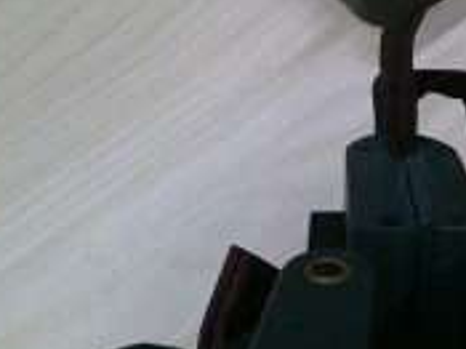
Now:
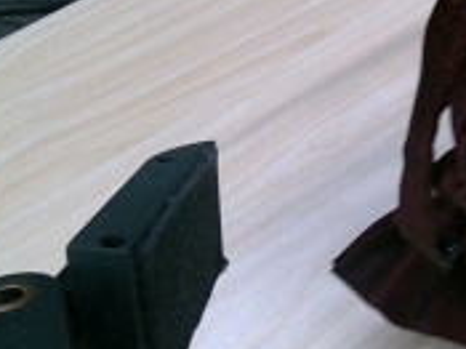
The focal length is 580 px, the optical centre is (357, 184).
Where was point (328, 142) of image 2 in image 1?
out of view
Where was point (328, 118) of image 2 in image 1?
out of view
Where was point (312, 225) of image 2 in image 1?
out of view
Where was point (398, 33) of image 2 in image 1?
out of view
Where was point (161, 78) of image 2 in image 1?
out of view
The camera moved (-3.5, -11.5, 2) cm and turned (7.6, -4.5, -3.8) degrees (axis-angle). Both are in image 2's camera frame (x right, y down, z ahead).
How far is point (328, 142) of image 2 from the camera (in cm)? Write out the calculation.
Same point in image 1: out of view, so can't triangulate
Depth ≈ 29.5 cm
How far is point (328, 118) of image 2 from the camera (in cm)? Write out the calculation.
Same point in image 1: out of view, so can't triangulate
Depth ≈ 30.2 cm
